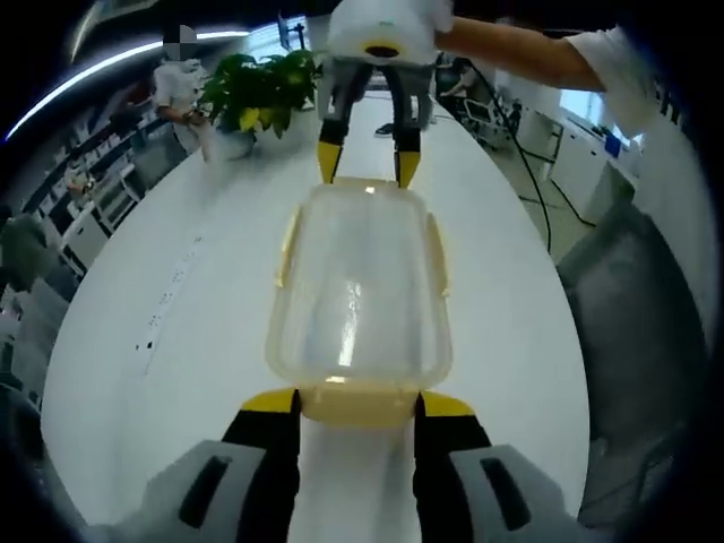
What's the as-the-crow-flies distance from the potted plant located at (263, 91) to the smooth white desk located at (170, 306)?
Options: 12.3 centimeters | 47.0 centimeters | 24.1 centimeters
47.0 centimeters
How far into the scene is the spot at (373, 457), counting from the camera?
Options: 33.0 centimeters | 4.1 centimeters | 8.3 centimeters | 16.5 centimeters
16.5 centimeters
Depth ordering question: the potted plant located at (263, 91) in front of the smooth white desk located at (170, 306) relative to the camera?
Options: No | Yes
No
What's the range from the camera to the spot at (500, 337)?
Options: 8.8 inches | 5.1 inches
8.8 inches
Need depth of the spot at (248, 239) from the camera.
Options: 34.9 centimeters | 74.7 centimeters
34.9 centimeters
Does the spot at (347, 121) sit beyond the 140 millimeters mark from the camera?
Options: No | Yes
Yes
